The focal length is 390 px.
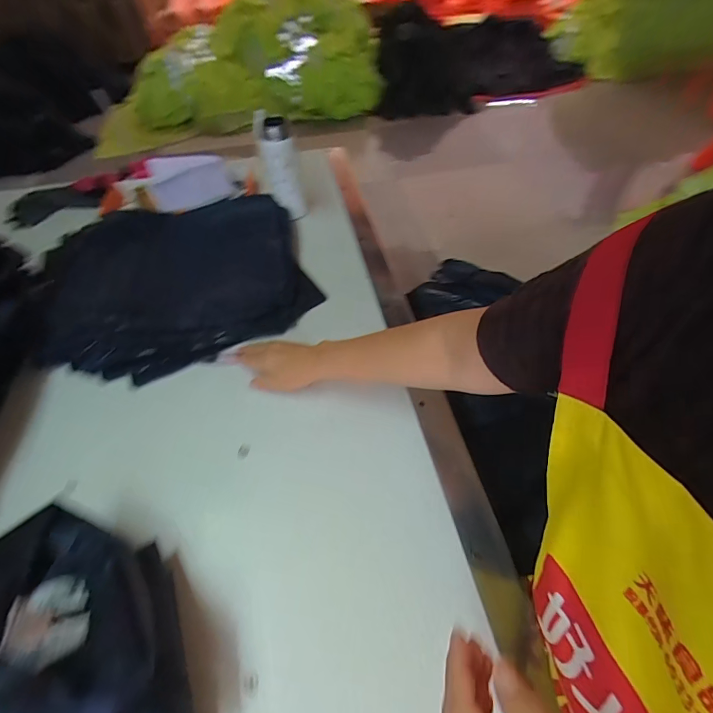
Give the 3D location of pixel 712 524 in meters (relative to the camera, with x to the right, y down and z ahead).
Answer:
(0.160, 0.075, 0.175)

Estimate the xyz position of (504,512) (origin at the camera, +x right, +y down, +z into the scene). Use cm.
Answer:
(30.5, 32.0, 80.3)

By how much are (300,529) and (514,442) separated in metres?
0.48

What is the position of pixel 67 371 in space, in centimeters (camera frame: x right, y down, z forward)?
(-44.7, 2.3, 60.2)

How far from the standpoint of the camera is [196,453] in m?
0.55

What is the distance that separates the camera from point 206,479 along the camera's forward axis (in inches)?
20.60

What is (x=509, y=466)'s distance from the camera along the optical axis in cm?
78.6

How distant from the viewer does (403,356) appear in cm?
46.4

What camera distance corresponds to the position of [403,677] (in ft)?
1.25

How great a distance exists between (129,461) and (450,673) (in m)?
0.49

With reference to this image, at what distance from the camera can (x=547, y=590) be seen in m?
0.27

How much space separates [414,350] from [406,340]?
0.60 inches

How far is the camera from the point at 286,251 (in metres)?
0.72

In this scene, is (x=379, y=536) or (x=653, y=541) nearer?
(x=653, y=541)

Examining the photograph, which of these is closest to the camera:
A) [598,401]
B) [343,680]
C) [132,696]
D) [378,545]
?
[598,401]

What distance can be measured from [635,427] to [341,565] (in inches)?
14.19

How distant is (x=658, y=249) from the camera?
0.21 meters

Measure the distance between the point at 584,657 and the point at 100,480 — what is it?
56.7 centimetres

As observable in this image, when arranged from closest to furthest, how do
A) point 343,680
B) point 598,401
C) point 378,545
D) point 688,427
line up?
point 688,427 < point 598,401 < point 343,680 < point 378,545

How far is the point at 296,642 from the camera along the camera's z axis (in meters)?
0.41

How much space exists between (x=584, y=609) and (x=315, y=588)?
0.29m

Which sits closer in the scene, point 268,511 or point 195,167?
point 268,511

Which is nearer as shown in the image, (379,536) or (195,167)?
(379,536)
